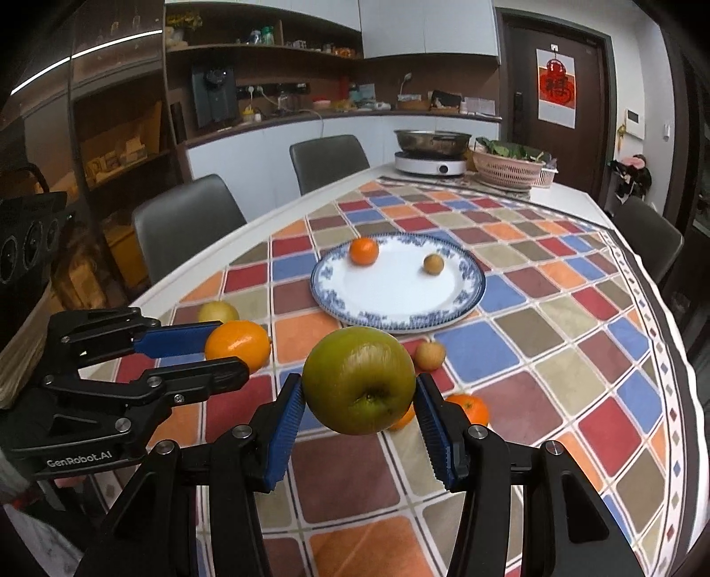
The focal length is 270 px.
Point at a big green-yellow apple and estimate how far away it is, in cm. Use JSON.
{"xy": [358, 381], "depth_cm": 9.6}
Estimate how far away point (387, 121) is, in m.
1.734
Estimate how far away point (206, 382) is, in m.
0.104
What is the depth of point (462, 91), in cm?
151.0
